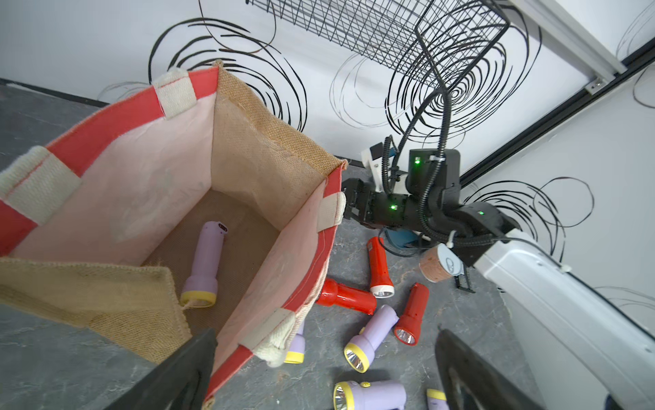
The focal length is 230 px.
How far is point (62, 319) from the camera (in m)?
0.229
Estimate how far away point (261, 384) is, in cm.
33.4
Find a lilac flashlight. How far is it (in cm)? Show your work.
Pixel: (360, 349)
Opposite edges: (351, 365), (390, 307)
Apparent size = sqrt((390 - 351)**2 + (365 - 307)**2) = 70 px
True size ~ 12.1 cm
Distance = focal length * true size / apparent size = 230 * 12.1 / 70 = 39.8 cm
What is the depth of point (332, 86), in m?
0.499
